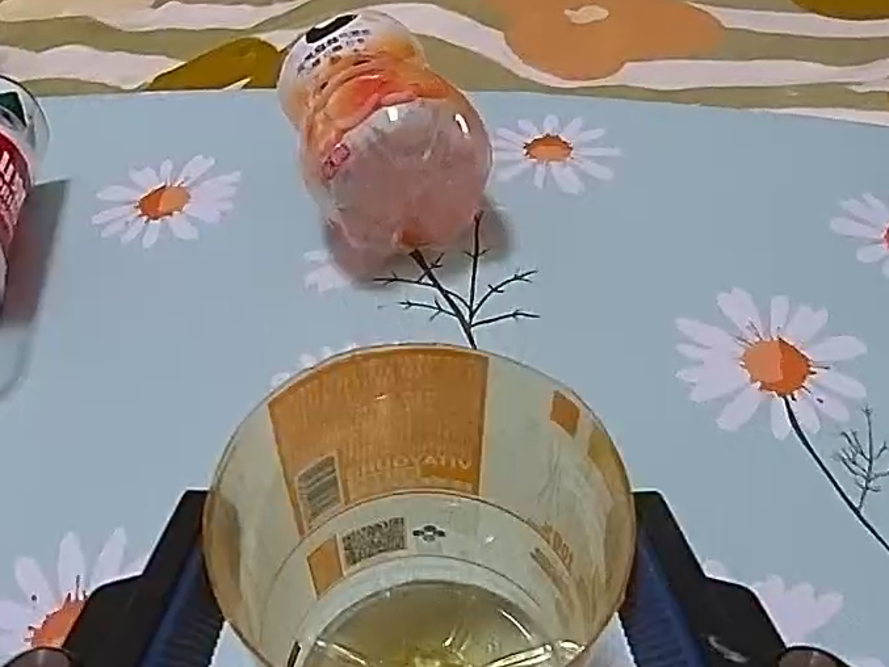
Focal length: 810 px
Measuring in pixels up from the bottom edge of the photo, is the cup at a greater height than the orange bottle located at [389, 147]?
no
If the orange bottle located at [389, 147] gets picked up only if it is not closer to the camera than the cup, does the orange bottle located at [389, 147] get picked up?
yes
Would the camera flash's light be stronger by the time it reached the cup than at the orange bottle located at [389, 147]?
yes
